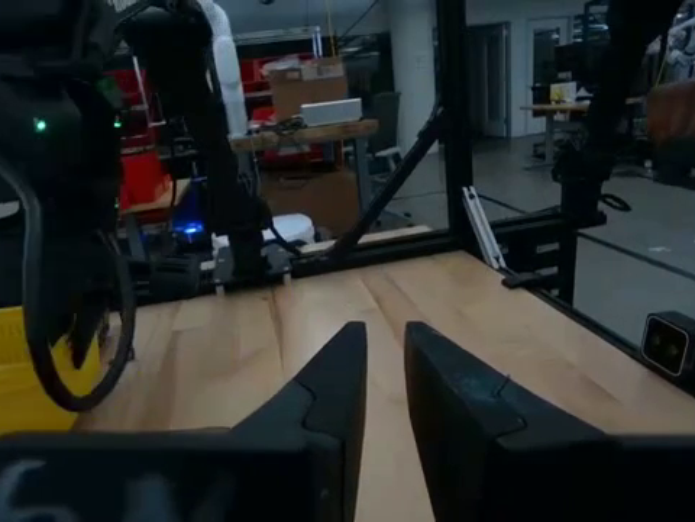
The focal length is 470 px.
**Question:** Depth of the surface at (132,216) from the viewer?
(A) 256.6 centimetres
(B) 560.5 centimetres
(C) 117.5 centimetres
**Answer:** (A)

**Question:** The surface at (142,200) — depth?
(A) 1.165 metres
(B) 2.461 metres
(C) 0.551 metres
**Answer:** (B)

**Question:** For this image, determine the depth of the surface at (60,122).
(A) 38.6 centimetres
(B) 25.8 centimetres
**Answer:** (B)

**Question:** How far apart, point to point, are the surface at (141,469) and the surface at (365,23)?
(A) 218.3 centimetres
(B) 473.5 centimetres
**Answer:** (B)

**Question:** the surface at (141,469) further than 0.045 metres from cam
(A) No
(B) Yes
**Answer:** (A)

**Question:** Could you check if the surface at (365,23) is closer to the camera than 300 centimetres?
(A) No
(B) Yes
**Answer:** (A)

